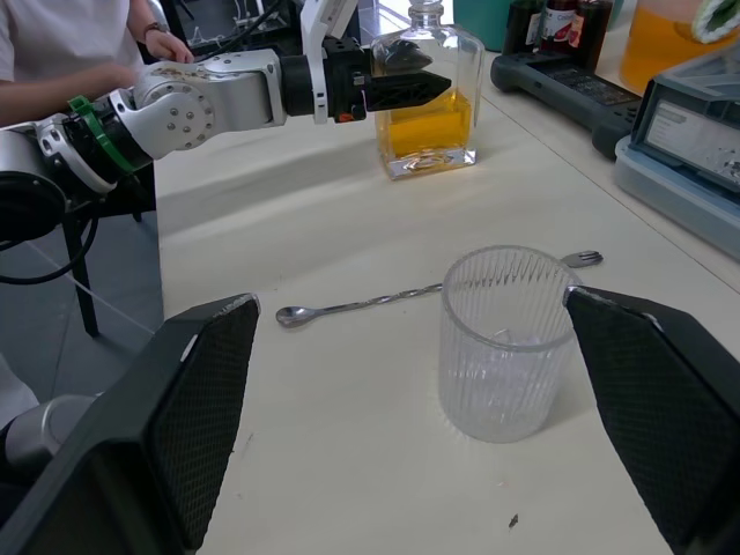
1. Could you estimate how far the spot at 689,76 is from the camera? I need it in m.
0.36 m
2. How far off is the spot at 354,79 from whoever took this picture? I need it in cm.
37 cm
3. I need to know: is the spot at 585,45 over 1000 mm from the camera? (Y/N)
N
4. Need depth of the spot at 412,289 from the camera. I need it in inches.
14 in
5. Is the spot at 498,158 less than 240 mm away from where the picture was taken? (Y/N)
N
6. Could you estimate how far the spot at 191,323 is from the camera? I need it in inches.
3 in
